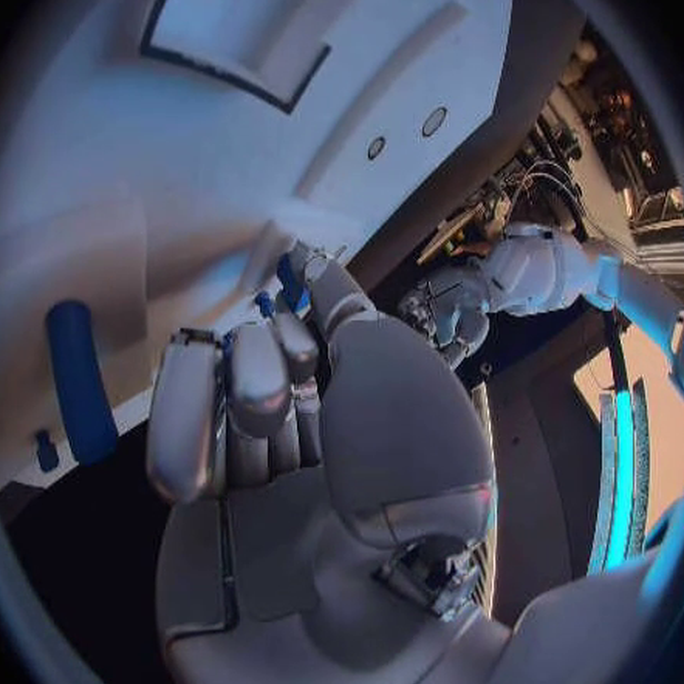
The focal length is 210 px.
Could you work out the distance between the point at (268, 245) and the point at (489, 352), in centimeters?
About 310.8 cm.
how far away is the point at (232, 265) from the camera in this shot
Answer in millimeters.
About 106 mm.
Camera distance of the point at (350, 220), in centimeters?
About 15.8 cm.
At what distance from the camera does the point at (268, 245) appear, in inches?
About 4.5 in.
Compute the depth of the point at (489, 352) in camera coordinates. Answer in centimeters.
About 243.2 cm.
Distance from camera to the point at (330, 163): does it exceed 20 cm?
No.
